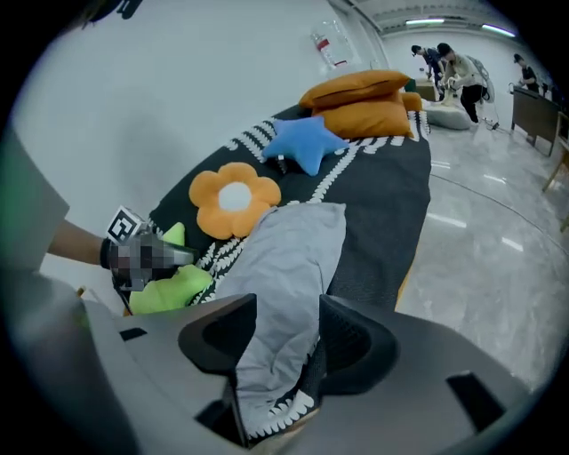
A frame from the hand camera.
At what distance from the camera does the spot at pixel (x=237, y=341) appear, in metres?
0.068 metres.
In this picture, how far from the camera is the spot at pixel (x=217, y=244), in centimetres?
46.3 centimetres.
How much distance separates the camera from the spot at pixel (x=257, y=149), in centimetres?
56.1 centimetres.
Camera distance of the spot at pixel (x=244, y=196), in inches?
18.7 inches.
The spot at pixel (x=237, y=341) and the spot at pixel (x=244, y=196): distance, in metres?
0.463 metres.
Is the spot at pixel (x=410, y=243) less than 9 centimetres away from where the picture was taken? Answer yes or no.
No.
